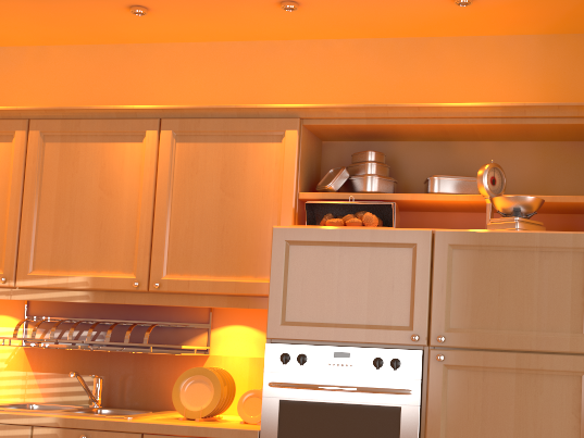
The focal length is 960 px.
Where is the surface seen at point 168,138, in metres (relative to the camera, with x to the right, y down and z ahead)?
(-0.50, -0.33, 4.03)

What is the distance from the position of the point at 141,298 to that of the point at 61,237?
44 cm

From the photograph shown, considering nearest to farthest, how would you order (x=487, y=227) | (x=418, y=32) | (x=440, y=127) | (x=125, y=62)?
(x=487, y=227)
(x=440, y=127)
(x=418, y=32)
(x=125, y=62)

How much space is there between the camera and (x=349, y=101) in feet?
13.7

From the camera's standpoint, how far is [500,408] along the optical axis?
10.6ft

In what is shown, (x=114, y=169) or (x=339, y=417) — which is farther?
(x=114, y=169)

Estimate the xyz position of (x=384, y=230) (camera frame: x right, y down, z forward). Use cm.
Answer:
(33, 4, 342)

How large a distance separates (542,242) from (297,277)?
2.91ft

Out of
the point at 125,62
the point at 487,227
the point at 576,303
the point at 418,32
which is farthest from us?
the point at 125,62

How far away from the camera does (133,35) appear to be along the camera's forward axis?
440 centimetres

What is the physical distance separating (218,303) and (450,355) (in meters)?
1.05

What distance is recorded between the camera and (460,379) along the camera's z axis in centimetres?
327

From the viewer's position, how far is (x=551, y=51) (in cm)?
393

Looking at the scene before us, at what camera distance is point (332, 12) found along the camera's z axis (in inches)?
154

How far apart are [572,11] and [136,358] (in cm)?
234

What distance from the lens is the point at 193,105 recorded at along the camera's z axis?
13.1ft

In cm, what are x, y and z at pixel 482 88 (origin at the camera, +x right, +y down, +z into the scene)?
(80, -55, 400)

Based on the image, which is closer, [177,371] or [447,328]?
[447,328]

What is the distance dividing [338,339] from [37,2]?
6.18 feet

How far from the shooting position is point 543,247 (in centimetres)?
324

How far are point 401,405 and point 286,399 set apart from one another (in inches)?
16.5

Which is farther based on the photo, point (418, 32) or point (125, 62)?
point (125, 62)

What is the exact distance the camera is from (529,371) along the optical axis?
10.5 ft
